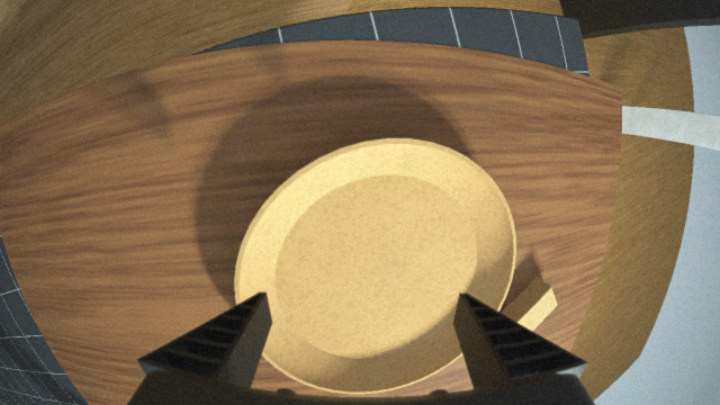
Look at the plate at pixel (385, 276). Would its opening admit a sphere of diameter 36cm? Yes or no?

no

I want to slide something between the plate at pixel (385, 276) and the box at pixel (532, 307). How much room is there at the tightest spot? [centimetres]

3cm

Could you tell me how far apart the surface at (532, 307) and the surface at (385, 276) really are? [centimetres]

14cm

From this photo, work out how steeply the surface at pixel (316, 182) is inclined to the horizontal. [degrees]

41 degrees

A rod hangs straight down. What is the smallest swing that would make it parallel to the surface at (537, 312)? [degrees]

89 degrees

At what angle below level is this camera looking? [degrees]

71 degrees

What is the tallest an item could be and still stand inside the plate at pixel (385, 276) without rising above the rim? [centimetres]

2cm

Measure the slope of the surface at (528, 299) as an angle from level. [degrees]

89 degrees

